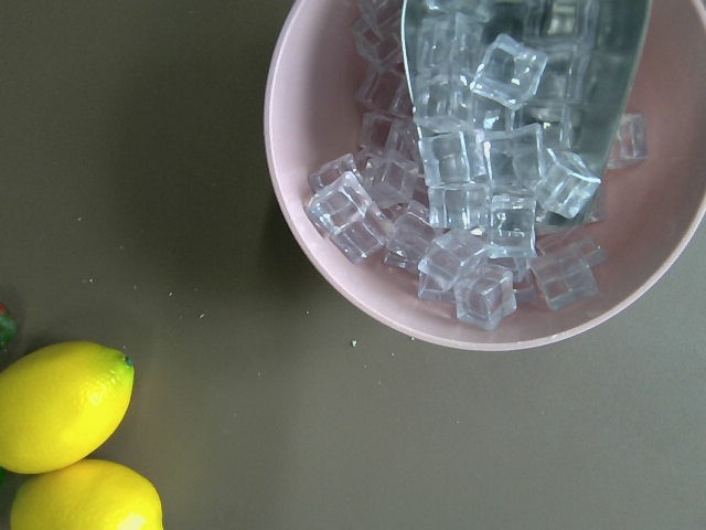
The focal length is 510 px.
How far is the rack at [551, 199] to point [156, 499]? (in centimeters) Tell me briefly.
No rack in view, so I can't say.
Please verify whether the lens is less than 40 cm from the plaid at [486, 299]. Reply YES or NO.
No plaid in view, so I can't say.
